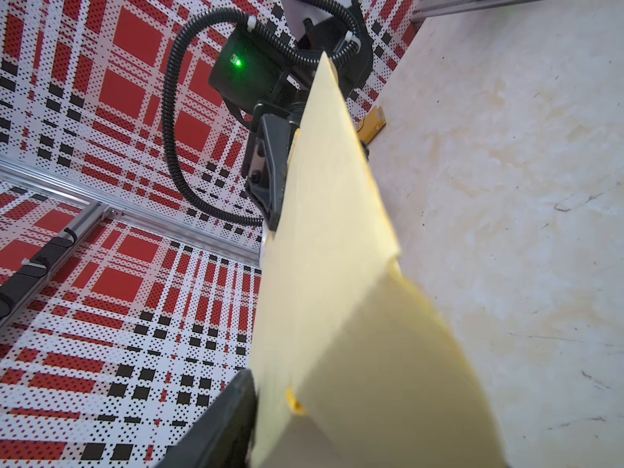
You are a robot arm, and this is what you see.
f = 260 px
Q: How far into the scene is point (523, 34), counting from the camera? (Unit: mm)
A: approx. 324 mm
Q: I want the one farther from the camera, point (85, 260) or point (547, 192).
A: point (85, 260)
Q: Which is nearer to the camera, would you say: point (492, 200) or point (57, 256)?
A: point (492, 200)
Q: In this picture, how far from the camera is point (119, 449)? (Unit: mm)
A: approx. 402 mm
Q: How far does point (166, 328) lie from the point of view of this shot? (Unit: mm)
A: approx. 567 mm
